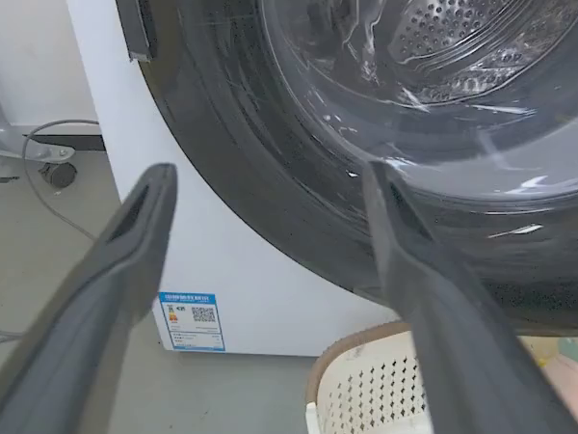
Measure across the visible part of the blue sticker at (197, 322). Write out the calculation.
Actual size ≈ 6.8 cm
Edge pixels: (165, 322), (220, 322)
Apparent size = 220 - 165 = 55 px
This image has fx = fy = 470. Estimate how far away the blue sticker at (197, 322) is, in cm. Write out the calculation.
Depth = focal length * actual size / apparent size = 470 * 6.8 / 55 = 58.1 cm
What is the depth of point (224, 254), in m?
0.499
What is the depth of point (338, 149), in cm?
42.0
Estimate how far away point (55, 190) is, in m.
0.986
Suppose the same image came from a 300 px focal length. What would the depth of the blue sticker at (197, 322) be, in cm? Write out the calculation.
Depth = focal length * actual size / apparent size = 300 * 6.8 / 55 = 37.1 cm
